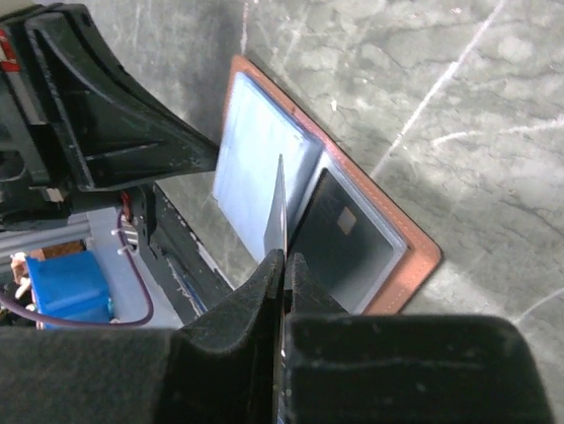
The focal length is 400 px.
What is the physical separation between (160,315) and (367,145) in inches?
15.72

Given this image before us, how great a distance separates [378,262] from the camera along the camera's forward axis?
0.550 ft

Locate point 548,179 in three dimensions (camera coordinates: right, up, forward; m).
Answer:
(0.079, 0.010, 0.112)

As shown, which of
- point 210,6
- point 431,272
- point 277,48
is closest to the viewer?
point 431,272

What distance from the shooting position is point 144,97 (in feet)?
0.816

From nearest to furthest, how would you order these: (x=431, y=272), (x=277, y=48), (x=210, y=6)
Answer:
1. (x=431, y=272)
2. (x=277, y=48)
3. (x=210, y=6)

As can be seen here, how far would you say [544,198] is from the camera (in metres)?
0.114

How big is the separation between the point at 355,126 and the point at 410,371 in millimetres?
151

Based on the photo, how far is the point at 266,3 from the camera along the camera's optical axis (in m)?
0.205

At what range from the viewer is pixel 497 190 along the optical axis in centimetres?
12.6

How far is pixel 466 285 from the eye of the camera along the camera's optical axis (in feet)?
0.467

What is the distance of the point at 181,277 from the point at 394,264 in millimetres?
277

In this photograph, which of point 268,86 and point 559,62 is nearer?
point 559,62

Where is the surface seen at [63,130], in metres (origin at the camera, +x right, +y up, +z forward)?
(-0.124, 0.046, 0.231)

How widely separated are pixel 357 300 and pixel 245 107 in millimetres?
117

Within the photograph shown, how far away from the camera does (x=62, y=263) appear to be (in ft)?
2.619

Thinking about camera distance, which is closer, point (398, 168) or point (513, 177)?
point (513, 177)

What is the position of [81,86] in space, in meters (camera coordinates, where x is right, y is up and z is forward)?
(-0.111, 0.070, 0.226)

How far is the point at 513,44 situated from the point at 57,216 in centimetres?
43.8

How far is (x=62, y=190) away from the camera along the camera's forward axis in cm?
23.8

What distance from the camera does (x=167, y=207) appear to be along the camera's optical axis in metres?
0.396

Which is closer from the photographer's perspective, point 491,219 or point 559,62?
point 559,62

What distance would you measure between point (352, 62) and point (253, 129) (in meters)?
0.069
